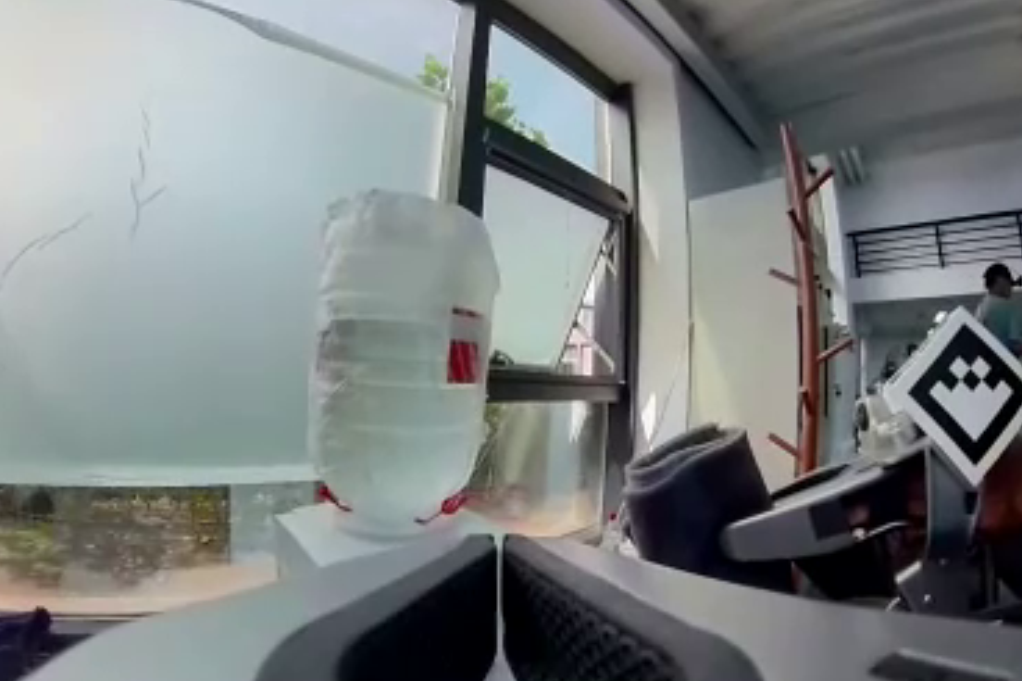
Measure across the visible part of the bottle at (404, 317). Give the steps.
Real size ≈ 44.6 cm
Edge pixels: (385, 526), (416, 197)
Size in the image = √((416 − 385)² + (526 − 197)²) = 330 px
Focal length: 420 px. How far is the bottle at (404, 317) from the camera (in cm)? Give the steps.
Distance from the camera = focal length × real size ÷ size in the image = 420 × 44.6 ÷ 330 = 56.8 cm
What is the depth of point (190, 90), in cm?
85.9
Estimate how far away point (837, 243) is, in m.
5.23
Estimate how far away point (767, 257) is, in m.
1.37
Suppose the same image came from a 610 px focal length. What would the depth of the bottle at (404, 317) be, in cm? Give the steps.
Distance from the camera = focal length × real size ÷ size in the image = 610 × 44.6 ÷ 330 = 82.4 cm
